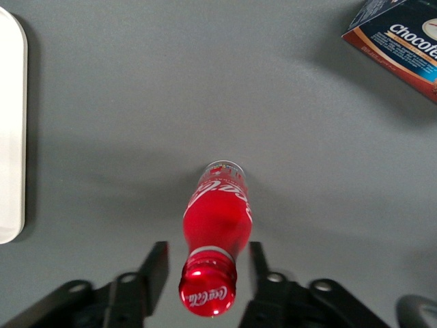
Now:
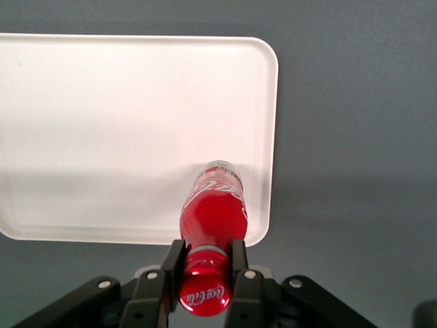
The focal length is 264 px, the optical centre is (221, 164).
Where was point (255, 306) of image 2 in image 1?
on the gripper
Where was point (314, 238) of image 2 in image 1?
[82, 249]
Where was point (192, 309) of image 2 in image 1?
moved
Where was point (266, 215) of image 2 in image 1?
[20, 214]
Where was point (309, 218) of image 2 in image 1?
[75, 225]
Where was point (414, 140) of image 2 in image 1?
[192, 157]
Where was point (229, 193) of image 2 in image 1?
moved
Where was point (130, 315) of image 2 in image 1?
on the gripper
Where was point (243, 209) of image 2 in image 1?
moved
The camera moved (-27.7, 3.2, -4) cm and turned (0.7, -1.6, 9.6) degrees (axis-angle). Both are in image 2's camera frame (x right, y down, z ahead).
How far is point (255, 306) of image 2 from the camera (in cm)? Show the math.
Match in image 1: it moves with the camera, so can't triangulate
Depth by eye ≈ 8.2 cm
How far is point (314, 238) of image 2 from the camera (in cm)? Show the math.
Match in image 1: (82, 249)
Lens distortion: small
Without the rotation = (82, 249) rotated by (-0.7, 1.6, -9.6) degrees = (107, 273)
Disparity in x = 107 - 314 = -207 px
Pixels from centre = 107 - 221 = -114 px
Depth = (focal length × move right - pixels from centre × move ahead) / disparity = (264 × (-27.7) - (-114) × (-4)) / (-207) = (-7312.8 - 456) / (-207) = -7768.8 / (-207) = 37.5 cm
